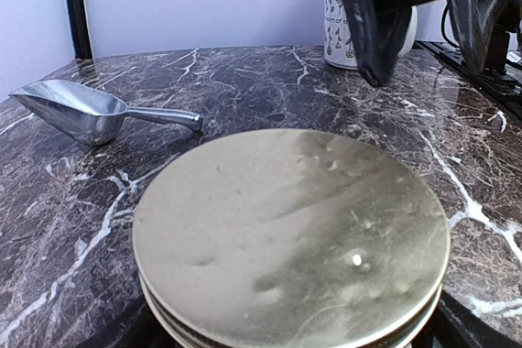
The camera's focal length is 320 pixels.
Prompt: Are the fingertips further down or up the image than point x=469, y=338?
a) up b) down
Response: a)

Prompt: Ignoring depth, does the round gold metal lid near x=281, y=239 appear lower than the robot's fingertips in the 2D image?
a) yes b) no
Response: b)

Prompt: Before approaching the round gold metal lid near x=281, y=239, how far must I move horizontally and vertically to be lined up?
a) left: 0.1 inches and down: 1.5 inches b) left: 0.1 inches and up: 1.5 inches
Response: b)

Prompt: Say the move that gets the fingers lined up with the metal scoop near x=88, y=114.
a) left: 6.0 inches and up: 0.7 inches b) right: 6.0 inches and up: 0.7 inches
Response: a)

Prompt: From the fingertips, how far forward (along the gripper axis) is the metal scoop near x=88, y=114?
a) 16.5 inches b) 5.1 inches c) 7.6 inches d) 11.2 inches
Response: b)

